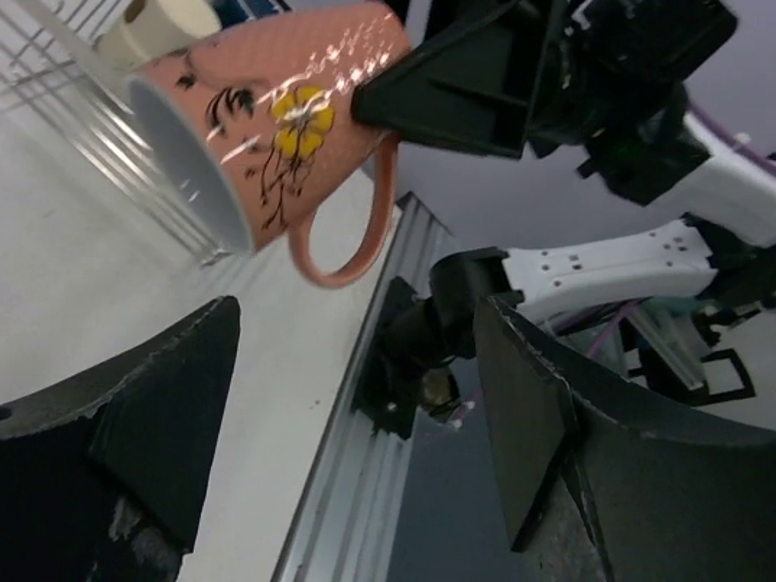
Could you estimate how far the mug located at x=246, y=123 is from the camera in cm? Roughly is fine. Number only.
19

How wide do my fingers need to spread to hold the mug located at x=246, y=123 in cm? Roughly is fine. Number only.
10

